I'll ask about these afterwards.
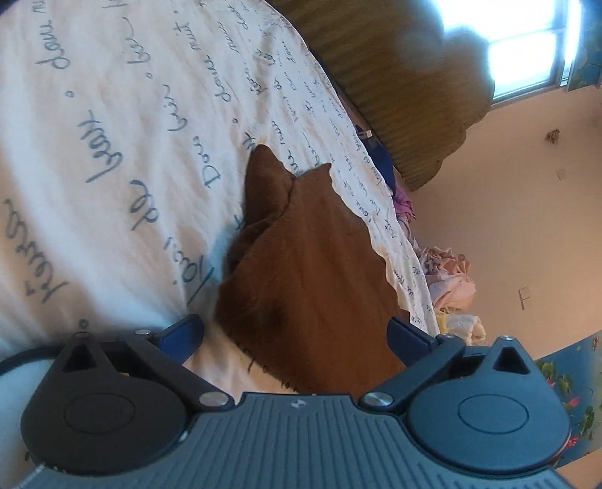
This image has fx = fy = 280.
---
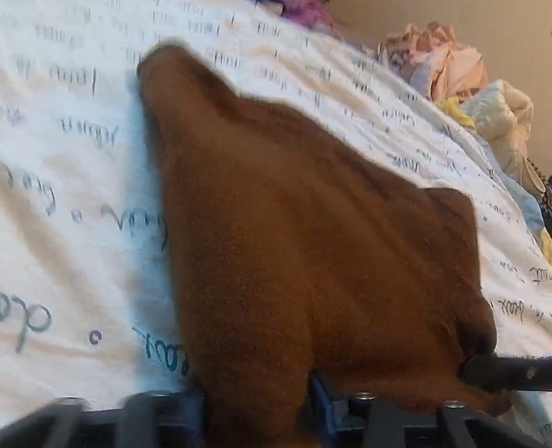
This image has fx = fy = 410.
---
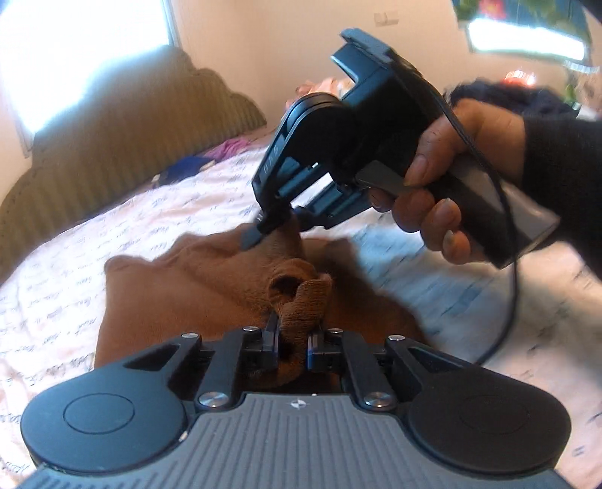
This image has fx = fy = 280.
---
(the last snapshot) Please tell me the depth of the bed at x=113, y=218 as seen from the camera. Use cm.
56.0

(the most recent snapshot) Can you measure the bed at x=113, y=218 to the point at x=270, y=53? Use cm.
192.9

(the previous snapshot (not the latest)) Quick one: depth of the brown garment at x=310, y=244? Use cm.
17.8

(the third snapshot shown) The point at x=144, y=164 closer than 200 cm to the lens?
yes

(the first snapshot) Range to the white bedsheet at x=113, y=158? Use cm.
11.5

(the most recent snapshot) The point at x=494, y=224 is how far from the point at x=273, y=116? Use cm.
232.6

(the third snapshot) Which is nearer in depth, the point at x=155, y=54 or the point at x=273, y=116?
point at x=155, y=54

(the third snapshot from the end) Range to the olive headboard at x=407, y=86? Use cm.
105.9

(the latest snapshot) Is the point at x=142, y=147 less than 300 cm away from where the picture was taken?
yes

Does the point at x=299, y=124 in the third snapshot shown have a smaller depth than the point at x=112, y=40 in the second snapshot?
yes

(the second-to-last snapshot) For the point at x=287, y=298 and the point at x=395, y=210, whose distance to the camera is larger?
point at x=395, y=210

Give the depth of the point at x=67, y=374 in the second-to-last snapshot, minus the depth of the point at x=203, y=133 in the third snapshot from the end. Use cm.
-5.9

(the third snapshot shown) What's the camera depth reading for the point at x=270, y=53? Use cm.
178.3

